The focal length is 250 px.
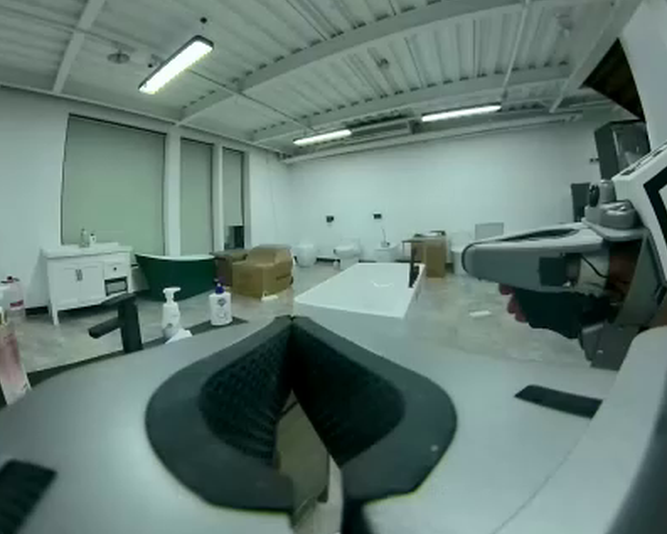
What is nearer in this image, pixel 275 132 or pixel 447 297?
pixel 447 297

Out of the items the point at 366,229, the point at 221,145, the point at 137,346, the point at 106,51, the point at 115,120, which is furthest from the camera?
the point at 366,229

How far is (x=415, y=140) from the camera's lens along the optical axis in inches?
175.18

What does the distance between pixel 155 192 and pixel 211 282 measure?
1.701m

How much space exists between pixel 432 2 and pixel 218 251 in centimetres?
461.7

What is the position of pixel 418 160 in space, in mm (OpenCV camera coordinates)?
(1782, -2053, 4826)

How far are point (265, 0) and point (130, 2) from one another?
1.133m

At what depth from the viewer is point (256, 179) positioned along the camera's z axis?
5139mm

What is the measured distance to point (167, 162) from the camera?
10.802ft

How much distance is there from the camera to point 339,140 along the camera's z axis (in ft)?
16.502

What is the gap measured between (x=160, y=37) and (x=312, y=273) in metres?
4.459

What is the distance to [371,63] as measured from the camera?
2.406 m

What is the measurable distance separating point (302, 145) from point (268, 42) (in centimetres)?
386.3

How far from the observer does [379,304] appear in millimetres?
2732

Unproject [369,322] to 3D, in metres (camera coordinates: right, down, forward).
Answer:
(0.214, 0.330, 1.567)

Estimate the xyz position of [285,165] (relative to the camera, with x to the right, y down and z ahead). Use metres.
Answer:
(-1.180, -2.525, 5.987)

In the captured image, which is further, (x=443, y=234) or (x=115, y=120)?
(x=443, y=234)

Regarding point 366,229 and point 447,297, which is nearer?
point 447,297

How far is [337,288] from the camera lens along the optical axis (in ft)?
7.664

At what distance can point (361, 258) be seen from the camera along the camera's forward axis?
19.002ft

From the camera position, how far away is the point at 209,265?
12.224 ft

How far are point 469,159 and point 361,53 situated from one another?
3.213 metres

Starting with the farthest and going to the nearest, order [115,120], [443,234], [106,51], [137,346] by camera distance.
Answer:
[443,234], [115,120], [106,51], [137,346]
